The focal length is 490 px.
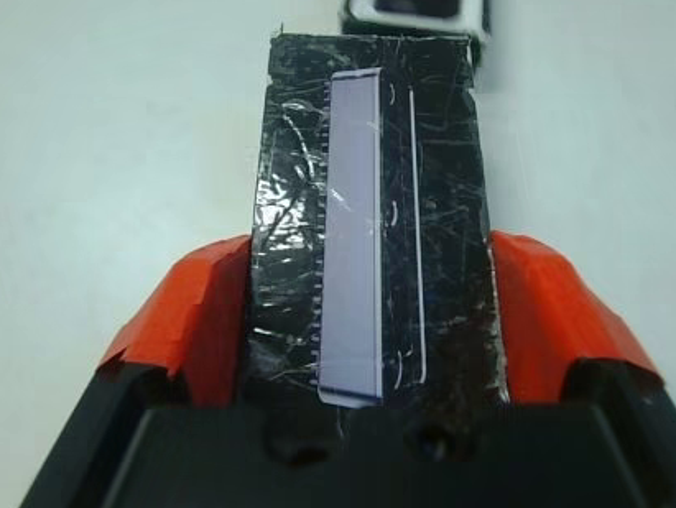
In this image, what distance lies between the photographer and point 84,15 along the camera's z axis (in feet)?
0.644

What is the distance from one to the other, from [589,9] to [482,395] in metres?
0.182

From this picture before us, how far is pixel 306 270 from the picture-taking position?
11.5cm

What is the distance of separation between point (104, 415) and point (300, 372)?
41 mm

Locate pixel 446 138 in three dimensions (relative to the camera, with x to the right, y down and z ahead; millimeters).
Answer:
(28, -30, 130)

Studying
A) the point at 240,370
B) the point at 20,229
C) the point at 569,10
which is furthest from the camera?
the point at 569,10

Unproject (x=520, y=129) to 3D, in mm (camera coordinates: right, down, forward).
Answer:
(62, -43, 170)

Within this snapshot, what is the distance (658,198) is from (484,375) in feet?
0.329

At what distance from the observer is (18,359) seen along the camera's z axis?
12.7 cm

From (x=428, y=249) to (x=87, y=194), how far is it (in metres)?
0.103

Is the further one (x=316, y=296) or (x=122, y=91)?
(x=122, y=91)

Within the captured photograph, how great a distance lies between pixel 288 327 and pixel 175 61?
121 mm

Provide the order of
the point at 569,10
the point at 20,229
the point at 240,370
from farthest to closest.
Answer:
the point at 569,10, the point at 20,229, the point at 240,370

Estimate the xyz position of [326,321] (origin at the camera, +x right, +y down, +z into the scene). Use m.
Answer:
(-0.003, 0.015, 0.108)

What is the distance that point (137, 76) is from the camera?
180 millimetres

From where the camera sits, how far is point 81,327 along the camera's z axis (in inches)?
5.17

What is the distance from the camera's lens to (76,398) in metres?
0.122

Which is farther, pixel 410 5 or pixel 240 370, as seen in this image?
pixel 410 5

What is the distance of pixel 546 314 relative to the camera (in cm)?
8.7

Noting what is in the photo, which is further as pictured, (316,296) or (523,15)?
(523,15)

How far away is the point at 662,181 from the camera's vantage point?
0.517ft

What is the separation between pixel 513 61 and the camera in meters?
0.187
